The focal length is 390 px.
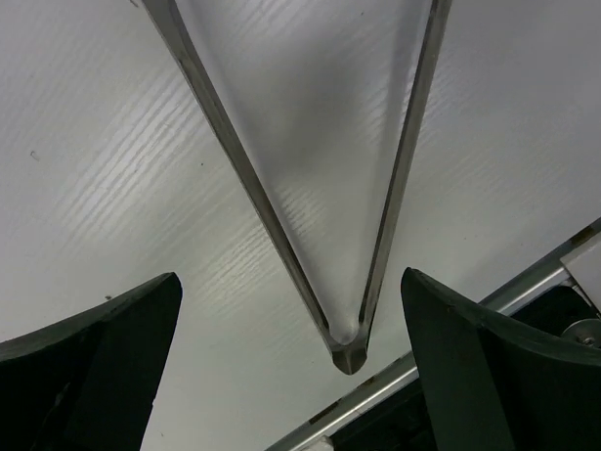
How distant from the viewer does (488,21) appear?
17.6 centimetres

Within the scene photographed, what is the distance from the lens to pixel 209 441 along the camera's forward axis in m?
0.29

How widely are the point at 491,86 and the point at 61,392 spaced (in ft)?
0.68

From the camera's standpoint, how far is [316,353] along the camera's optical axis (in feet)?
0.84

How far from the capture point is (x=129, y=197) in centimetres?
20.9

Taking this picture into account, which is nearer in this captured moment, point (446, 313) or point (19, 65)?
point (446, 313)

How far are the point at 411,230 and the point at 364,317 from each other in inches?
2.53

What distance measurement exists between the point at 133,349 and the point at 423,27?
0.18m

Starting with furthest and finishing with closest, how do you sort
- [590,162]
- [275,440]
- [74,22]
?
[275,440], [590,162], [74,22]

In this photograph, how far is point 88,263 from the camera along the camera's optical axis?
0.23 metres

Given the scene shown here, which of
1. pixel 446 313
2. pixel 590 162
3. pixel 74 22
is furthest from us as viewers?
pixel 590 162

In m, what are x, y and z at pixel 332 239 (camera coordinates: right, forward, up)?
(0.018, 0.221, -0.008)

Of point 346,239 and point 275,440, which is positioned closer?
point 346,239

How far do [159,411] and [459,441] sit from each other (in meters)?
0.24

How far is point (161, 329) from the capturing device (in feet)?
0.43

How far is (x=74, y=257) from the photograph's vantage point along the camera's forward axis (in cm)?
22.3

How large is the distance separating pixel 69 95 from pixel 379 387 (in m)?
0.26

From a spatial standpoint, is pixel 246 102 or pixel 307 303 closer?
pixel 246 102

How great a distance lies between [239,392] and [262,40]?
223 millimetres

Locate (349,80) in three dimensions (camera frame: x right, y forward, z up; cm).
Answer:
(2.4, 18.6, 7.0)

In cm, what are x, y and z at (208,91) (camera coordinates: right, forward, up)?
(-4.4, 18.7, 6.5)

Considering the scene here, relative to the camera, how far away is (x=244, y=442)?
290 millimetres

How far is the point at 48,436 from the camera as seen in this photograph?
73 mm
